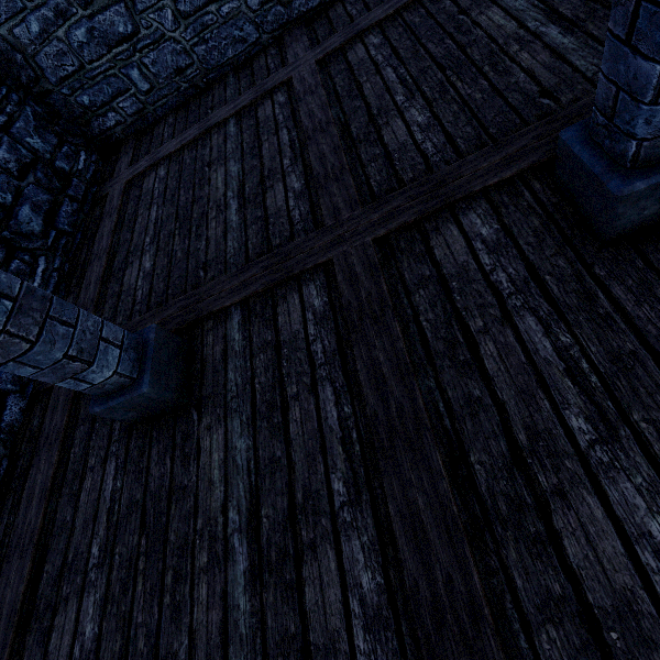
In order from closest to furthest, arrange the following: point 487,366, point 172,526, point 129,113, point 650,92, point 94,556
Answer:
point 650,92 → point 487,366 → point 172,526 → point 94,556 → point 129,113

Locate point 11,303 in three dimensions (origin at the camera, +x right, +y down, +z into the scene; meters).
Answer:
(-1.62, -0.14, 1.83)

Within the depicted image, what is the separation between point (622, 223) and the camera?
1.67 metres

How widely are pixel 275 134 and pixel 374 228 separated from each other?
2087 mm

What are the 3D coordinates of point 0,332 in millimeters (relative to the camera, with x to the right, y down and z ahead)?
(-1613, 13, 1763)

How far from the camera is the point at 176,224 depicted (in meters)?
3.86

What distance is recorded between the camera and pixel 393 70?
3.36 meters

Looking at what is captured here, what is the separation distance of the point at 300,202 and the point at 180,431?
6.82 feet

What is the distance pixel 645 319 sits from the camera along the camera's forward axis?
1592mm

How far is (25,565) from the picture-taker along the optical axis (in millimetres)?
2575

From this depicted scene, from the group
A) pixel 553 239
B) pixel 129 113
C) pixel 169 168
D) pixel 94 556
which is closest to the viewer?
pixel 553 239

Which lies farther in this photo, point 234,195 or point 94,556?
point 234,195

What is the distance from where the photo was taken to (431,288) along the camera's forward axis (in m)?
2.15

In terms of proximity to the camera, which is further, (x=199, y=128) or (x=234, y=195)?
(x=199, y=128)

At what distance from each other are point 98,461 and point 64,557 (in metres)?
0.63

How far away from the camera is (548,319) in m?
1.78

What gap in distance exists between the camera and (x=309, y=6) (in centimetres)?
473

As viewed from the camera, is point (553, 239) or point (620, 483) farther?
point (553, 239)

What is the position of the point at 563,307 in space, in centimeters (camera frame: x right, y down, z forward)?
(119, -12, 177)

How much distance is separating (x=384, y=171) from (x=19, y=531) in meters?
3.98

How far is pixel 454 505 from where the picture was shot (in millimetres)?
1581

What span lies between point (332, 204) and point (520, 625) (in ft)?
8.93

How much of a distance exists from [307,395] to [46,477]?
239 centimetres
